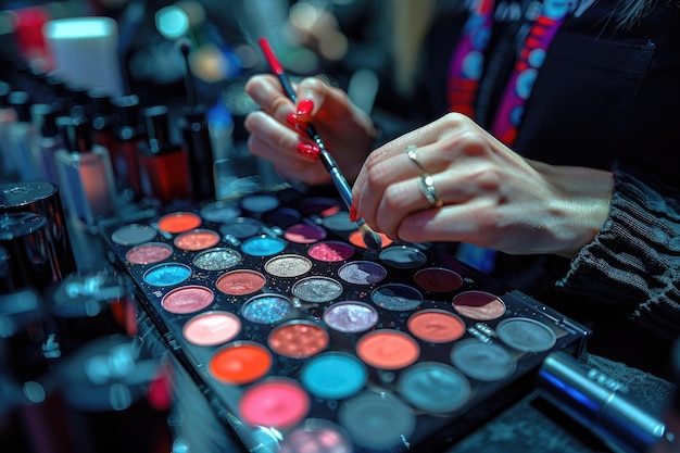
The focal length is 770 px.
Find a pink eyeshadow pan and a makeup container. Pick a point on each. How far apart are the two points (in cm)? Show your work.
Pink eyeshadow pan: pixel (212, 328), depth ≈ 33.7 cm
Makeup container: pixel (85, 173), depth ≈ 45.4 cm
Difference in the image plane ≈ 12.2 cm
Depth difference = 45.4 − 33.7 = 11.7 cm
Distance = √(difference in the image plane² + depth difference²) = √(12.2² + 11.7²) = 16.9 cm
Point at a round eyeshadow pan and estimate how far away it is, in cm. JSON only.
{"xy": [433, 387], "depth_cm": 30.4}
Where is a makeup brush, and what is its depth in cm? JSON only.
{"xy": [324, 152], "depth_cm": 41.6}
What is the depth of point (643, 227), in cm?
35.9
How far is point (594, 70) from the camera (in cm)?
42.4
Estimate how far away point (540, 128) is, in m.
0.45
